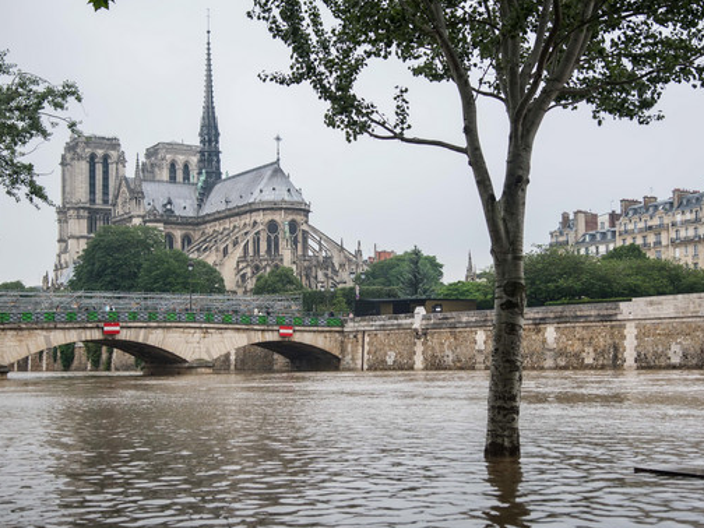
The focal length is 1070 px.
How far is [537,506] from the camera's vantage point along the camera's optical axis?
908cm

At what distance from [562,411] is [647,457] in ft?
28.1

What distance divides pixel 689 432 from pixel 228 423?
8075 mm

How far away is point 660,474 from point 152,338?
5406 cm

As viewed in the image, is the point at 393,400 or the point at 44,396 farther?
the point at 44,396

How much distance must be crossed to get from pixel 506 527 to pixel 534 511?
2.33 feet

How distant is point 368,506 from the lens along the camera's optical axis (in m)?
9.25

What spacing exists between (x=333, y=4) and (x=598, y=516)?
826 centimetres

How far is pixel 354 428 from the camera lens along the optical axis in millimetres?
17910

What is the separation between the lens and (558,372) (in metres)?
48.7

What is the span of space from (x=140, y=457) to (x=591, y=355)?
41.8 meters

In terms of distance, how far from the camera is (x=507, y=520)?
8479 mm

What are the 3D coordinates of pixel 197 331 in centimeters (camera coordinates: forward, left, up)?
(6519, 941, -413)

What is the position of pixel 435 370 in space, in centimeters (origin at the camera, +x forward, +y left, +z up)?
(6073, -473, -608)

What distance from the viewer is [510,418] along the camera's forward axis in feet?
40.1

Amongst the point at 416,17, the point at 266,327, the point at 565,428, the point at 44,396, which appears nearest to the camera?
the point at 416,17

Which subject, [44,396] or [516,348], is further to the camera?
[44,396]

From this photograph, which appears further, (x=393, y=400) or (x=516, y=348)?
(x=393, y=400)

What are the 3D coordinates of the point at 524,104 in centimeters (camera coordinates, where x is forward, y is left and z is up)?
(1184, -191, 177)

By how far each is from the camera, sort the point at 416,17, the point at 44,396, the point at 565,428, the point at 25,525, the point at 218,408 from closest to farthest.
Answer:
1. the point at 25,525
2. the point at 416,17
3. the point at 565,428
4. the point at 218,408
5. the point at 44,396

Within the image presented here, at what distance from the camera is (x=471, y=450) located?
13.5 m

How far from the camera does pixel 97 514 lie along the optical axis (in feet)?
29.3

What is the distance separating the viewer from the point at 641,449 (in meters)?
13.4
